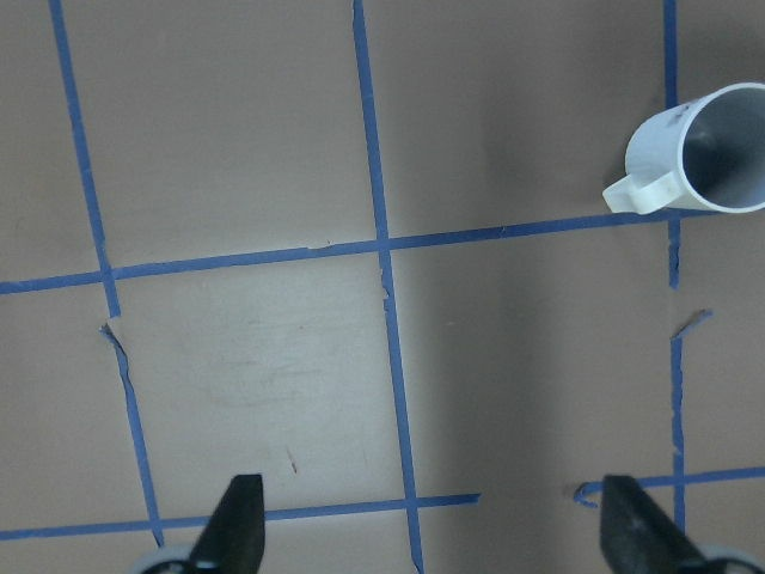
> Tell me how much farther the gripper must advance to line up with the cup at (x=697, y=156). Report lengths in mm. Just the number.
304
> Quick one: lateral offset from the jaws to the cup at (x=697, y=156)? Report lengths in mm.
236 right
> Point the gripper at the cup at (x=697, y=156): going by the camera picture, up or down?
up
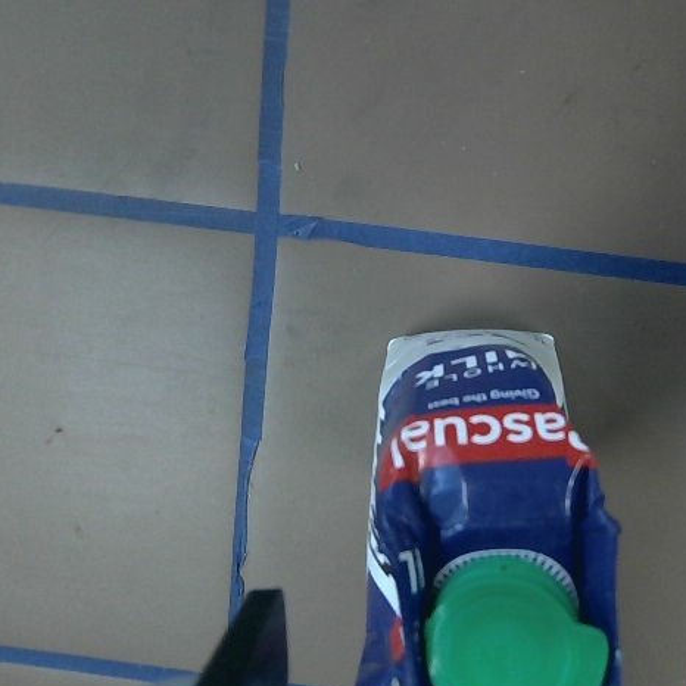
> Quick one: lateral offset from the jaws to the green cap at (x=510, y=644)? Report lengths in mm.
2 right
